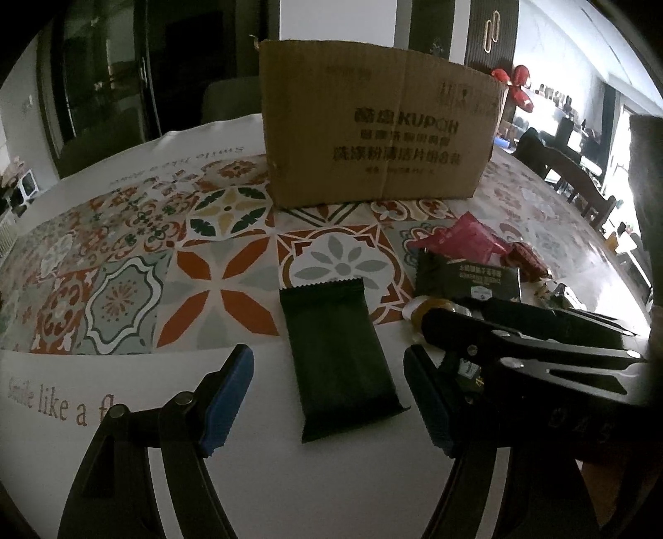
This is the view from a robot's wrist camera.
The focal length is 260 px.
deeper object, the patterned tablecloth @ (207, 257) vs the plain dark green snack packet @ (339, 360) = The patterned tablecloth
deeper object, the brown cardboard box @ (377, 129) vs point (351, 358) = The brown cardboard box @ (377, 129)
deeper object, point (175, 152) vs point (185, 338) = Point (175, 152)
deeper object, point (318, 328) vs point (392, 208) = Point (392, 208)
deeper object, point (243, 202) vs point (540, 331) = Point (243, 202)
